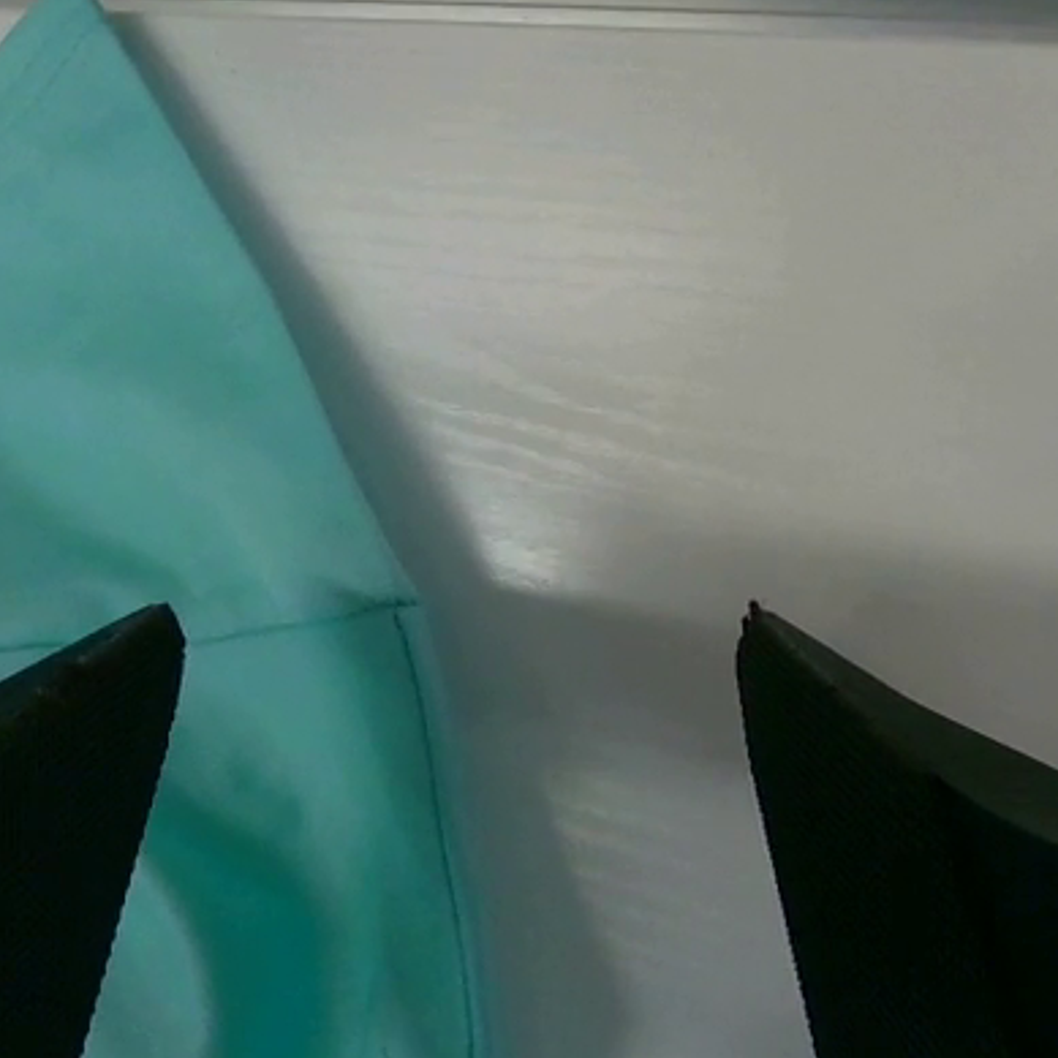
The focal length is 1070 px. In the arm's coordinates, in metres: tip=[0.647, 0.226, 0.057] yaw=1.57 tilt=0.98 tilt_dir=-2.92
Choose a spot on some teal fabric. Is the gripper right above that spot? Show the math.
Teal fabric: pixel (17, 414)
Going straight down, the gripper lands at: (523, 623)
Offset right in the image ≈ -0.101 m
Offset up in the image ≈ 0.039 m
Image right, in the arm's axes = (cos(yaw), sin(yaw)) = (cos(1.57), sin(1.57)) = (0.001, 1.000)
Image up, in the arm's axes = (-sin(yaw), cos(yaw)) = (-1.000, 0.001)
Move = offset right · image right + offset up · image up = -0.101 · (0.001, 1.000) + 0.039 · (-1.000, 0.001) = (-0.039, -0.101) m
Target = tip + move = (0.647, 0.226) + (-0.039, -0.101) = (0.608, 0.125) m
Distance to move = √((-0.039)² + (-0.101)²) = 0.108 m
Lined up (within 0.02 m)? 0.108 ≥ 0.02, so no
